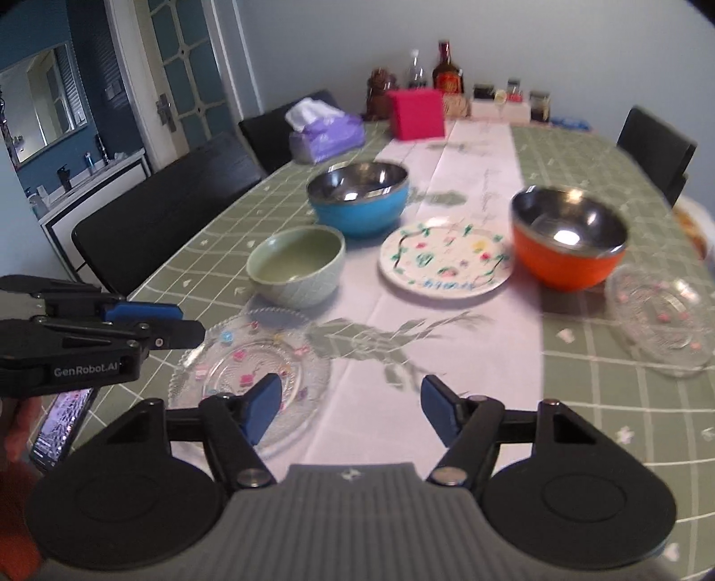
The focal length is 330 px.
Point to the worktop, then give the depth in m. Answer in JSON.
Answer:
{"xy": [603, 393], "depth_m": 0.202}

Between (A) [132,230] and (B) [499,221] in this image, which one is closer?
(B) [499,221]

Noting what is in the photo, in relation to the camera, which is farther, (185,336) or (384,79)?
(384,79)

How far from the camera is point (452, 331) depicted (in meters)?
0.282

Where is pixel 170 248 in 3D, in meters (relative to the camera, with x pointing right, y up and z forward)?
(-0.309, 0.090, 0.503)

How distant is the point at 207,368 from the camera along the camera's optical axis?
0.960 ft

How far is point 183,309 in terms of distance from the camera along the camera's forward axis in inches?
14.61

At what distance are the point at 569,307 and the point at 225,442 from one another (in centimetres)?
31.7

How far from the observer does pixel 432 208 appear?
0.456m

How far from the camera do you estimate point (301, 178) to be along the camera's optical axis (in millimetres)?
633

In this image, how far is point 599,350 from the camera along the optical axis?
0.763ft

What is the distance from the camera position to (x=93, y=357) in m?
0.117

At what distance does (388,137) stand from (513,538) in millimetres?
873

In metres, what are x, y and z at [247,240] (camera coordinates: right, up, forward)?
(-0.155, 0.090, 0.472)

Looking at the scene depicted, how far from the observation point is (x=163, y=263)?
0.488 m

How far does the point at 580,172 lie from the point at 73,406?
34.20 inches

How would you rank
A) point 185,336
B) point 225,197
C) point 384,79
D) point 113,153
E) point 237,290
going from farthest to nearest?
point 113,153 → point 384,79 → point 225,197 → point 237,290 → point 185,336

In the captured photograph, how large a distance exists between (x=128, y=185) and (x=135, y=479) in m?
2.091
